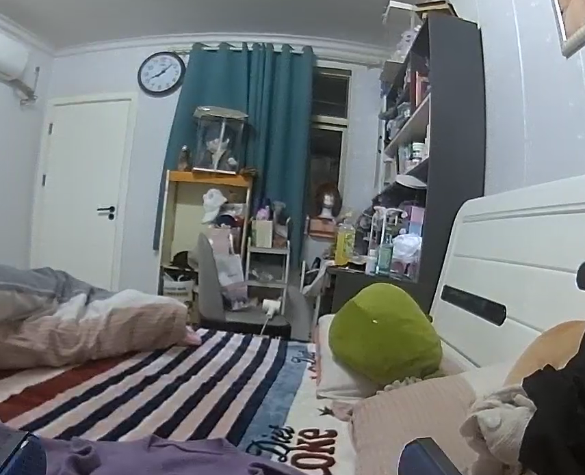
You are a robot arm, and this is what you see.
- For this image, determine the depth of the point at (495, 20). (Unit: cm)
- The point at (495, 20) sits about 153.7 cm away.
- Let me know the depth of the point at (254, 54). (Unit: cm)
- Close to 330.6 cm.
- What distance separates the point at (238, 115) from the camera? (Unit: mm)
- It's about 3102 mm away.
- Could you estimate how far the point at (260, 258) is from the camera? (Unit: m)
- The depth is 3.174 m.
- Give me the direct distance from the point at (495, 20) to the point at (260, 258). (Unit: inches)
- Close to 91.1 in.
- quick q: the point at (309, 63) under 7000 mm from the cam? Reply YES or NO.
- YES.
